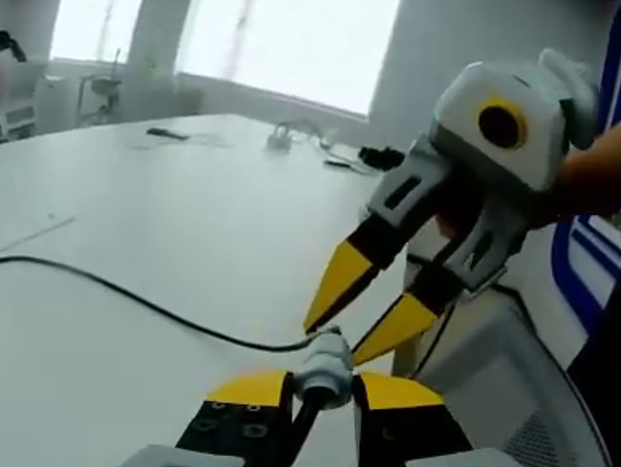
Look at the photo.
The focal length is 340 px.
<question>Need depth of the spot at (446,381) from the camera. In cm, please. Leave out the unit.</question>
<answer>31.5</answer>
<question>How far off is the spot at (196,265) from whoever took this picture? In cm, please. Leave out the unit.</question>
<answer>50.3</answer>
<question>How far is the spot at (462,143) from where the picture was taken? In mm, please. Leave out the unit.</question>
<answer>168</answer>
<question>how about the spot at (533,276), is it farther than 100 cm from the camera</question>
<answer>Yes</answer>
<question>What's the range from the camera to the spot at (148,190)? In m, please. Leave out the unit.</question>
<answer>0.703</answer>
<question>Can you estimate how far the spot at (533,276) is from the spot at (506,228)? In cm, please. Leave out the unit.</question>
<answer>256.8</answer>
